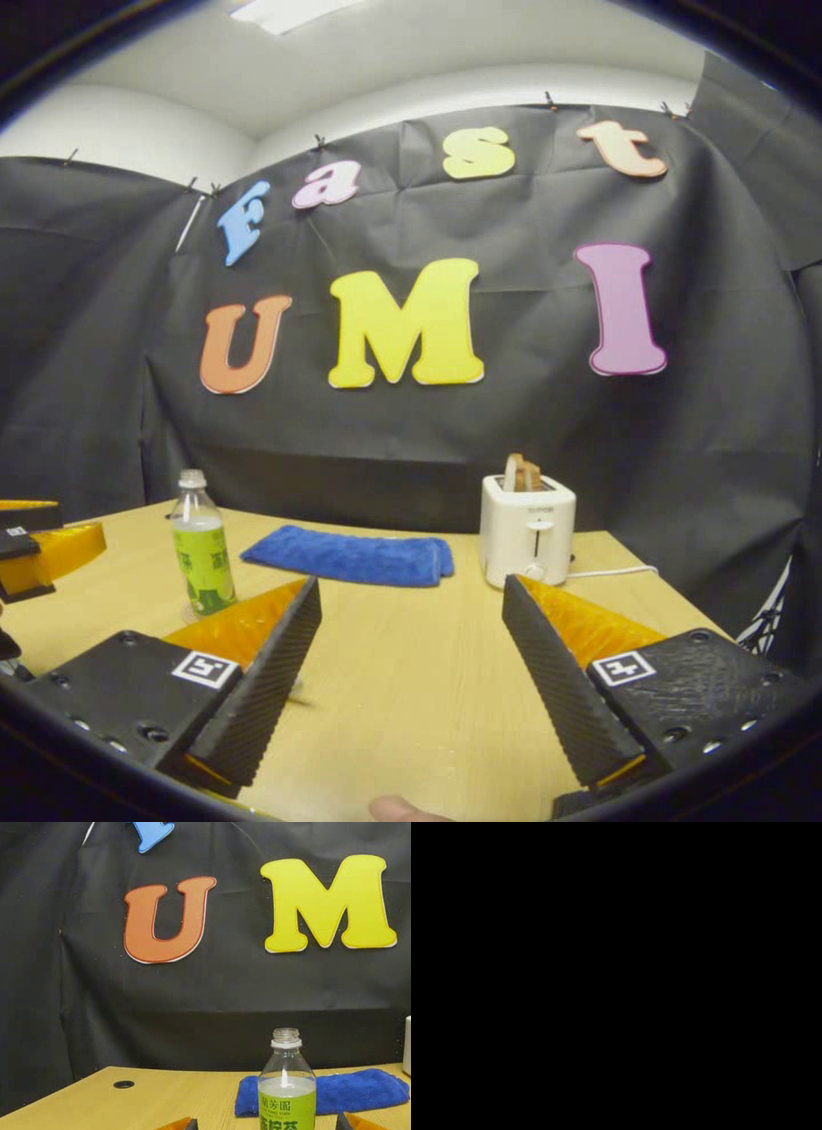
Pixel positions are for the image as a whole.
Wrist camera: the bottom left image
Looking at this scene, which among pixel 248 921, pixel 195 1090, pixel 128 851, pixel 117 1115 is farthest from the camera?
pixel 128 851

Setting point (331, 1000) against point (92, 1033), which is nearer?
point (331, 1000)

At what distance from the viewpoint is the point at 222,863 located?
73.4 centimetres

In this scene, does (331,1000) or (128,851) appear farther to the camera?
(128,851)

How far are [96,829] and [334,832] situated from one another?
2.838ft

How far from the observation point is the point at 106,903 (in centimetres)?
83.2

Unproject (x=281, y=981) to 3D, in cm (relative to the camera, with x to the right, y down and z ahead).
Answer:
(17.2, 1.4, 62.8)

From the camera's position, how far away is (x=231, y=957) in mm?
674

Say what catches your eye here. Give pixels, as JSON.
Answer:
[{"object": "blue folded towel", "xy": [321, 1092]}, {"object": "clear water bottle", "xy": [287, 1105]}]

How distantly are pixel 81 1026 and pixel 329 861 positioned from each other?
869mm

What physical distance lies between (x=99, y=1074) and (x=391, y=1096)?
26.21 inches

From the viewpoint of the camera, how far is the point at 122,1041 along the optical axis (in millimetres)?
774

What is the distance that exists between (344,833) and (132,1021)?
0.818m

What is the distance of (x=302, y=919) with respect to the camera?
63.0cm

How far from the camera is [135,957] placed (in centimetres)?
76.2

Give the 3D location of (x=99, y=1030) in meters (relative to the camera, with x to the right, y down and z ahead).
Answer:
(-0.322, 0.173, 0.798)

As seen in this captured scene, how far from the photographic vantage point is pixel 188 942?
0.719 meters

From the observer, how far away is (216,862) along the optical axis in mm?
743
